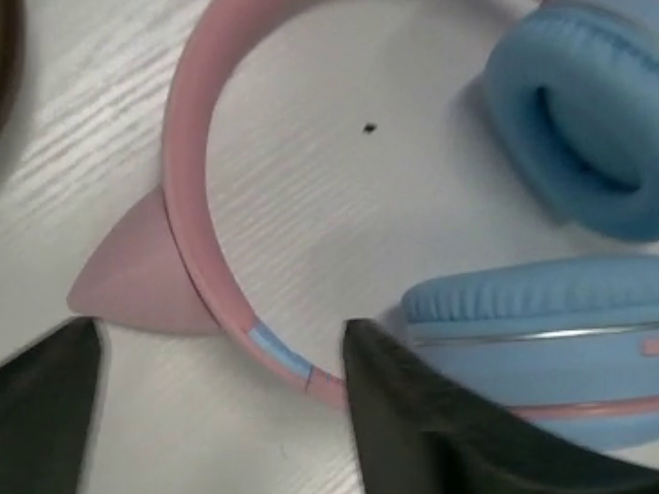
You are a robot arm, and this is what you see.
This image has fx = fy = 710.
how much further does the gripper need to advance to be level with the pink headband
Give it in metres. Estimated 0.055 meters.
How far back from the lens is the headphones at (638,92)? Give it in metres. 0.193 meters, roughly.
The pink headband, relative to the gripper: left side or right side? Left.
Should the TCP slide left or right to align with the headphones at (638,92)? Right, judging by the image.
